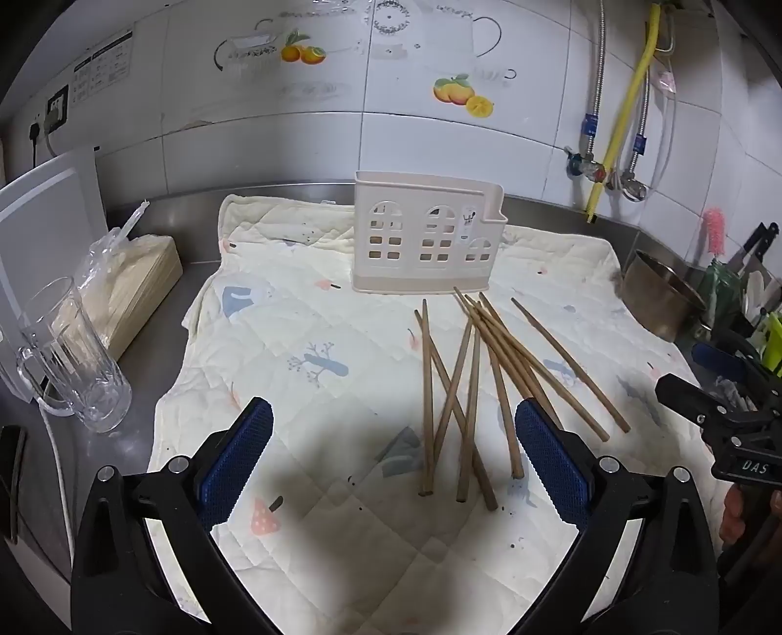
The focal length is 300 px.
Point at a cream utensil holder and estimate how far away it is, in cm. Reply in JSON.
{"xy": [425, 240], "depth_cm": 34.7}
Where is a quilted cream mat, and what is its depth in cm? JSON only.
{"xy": [303, 342], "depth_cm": 30.0}
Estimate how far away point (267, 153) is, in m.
0.376
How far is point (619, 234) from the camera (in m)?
0.518
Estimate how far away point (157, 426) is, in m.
0.185
